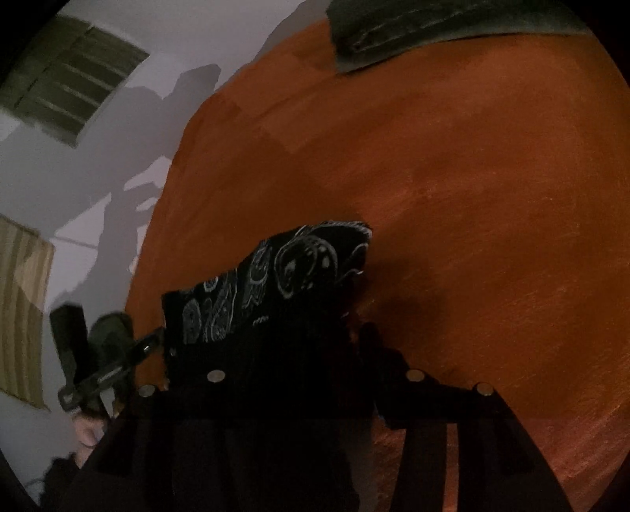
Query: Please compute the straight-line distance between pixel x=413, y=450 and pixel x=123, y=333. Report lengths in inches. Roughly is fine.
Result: 26 inches
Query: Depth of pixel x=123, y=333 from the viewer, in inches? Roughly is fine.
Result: 18 inches
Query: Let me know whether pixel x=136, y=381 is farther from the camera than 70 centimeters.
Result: No
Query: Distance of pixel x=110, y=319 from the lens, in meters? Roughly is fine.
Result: 0.47 meters
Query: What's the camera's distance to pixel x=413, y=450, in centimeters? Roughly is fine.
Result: 5 centimeters
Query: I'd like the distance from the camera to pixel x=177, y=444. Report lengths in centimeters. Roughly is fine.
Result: 5 centimeters
